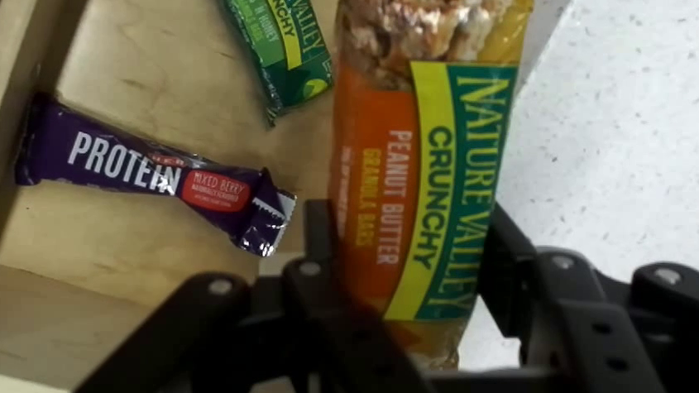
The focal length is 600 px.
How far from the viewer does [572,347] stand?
0.096m

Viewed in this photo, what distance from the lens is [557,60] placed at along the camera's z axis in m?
0.202

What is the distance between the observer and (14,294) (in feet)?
1.022

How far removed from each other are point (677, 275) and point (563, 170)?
9.4 cm

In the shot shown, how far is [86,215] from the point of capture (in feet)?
1.088

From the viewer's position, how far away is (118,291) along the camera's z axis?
0.355m

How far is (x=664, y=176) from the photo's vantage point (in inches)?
9.18

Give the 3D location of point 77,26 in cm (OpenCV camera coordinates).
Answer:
(-13.8, -8.7, 29.3)

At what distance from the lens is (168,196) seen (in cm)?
30.9

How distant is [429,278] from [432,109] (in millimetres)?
42

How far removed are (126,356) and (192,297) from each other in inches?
0.79

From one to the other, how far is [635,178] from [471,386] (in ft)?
0.532

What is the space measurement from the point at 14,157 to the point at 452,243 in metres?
0.273

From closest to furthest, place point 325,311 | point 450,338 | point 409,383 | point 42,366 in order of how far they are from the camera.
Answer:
point 409,383
point 325,311
point 450,338
point 42,366

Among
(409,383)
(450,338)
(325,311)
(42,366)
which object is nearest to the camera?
(409,383)

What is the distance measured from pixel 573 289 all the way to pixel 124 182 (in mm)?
244

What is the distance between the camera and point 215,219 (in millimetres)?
327

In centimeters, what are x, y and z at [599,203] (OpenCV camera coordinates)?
(9.0, 0.2, 23.0)

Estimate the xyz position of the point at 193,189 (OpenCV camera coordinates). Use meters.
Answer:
(-0.082, -0.003, 0.311)

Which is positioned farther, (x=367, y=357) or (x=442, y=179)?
(x=442, y=179)

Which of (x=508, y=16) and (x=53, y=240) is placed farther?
(x=53, y=240)

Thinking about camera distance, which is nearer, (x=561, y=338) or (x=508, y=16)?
(x=561, y=338)

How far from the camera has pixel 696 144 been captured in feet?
0.760
